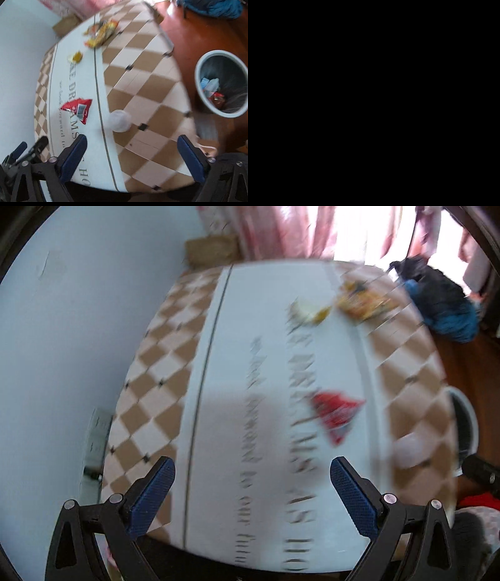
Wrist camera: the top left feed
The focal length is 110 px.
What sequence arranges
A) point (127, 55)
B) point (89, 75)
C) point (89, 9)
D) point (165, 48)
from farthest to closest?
point (89, 9) > point (89, 75) > point (127, 55) > point (165, 48)

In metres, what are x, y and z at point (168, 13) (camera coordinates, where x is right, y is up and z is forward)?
(0.364, 0.754, 0.708)

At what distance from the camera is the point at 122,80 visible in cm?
22.9

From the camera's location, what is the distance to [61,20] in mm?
790

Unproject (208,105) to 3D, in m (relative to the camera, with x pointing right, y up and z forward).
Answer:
(0.259, -0.012, 0.280)

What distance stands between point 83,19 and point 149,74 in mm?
1028

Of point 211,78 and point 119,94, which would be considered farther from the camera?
point 211,78

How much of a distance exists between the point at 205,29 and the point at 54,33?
1.367 m

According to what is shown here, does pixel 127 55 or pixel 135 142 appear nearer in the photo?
pixel 135 142

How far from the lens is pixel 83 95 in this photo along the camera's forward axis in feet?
0.877

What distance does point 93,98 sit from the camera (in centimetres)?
25.1

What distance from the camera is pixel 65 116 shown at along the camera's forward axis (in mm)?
286

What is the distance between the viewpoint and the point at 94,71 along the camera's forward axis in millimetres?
270

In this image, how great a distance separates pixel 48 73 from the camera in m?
0.400

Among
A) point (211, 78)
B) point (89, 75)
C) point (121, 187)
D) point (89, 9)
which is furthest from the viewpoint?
point (89, 9)

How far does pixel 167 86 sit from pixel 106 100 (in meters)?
0.124

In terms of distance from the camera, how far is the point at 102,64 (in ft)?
0.866

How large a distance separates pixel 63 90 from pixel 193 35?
82.7cm

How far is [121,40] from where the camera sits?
0.258 m

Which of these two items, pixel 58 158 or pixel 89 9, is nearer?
pixel 58 158

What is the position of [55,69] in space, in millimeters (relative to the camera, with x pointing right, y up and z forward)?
(-263, 120, 372)

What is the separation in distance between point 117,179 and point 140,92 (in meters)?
0.176

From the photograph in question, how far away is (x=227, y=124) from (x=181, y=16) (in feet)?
2.827
